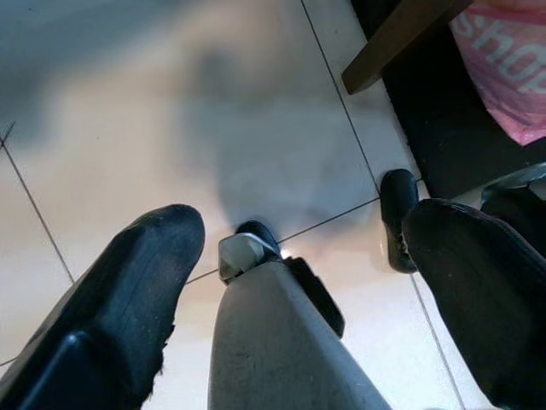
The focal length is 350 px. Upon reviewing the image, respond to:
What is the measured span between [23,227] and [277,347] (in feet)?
2.018

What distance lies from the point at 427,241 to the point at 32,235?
2.185 ft

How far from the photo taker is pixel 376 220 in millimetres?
639

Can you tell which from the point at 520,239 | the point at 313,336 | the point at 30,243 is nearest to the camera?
the point at 520,239

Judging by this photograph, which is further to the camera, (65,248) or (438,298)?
(65,248)

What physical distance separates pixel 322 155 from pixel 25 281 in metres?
0.560

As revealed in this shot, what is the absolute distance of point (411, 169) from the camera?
0.626 metres

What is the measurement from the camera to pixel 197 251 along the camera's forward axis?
97 mm

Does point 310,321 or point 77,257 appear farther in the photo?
point 77,257

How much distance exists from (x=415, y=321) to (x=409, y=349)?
0.054 meters

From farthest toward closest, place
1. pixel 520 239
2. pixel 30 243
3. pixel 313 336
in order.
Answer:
pixel 30 243, pixel 313 336, pixel 520 239

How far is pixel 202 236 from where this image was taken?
101mm

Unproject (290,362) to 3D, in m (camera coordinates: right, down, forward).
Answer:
(0.005, 0.058, 0.125)

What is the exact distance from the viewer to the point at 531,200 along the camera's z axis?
11.75 inches

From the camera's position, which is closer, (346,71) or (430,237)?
(430,237)

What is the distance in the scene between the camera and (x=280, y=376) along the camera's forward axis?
120mm

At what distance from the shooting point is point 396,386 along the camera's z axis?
63.4cm

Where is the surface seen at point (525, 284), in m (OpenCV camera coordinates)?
(0.046, 0.015, 0.062)

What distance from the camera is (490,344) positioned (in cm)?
7.0

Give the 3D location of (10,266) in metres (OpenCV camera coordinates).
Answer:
(-0.452, 0.104, 0.576)

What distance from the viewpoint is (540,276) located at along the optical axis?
0.202 feet

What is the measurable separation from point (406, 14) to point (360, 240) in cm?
37.6

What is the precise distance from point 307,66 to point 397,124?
0.194m
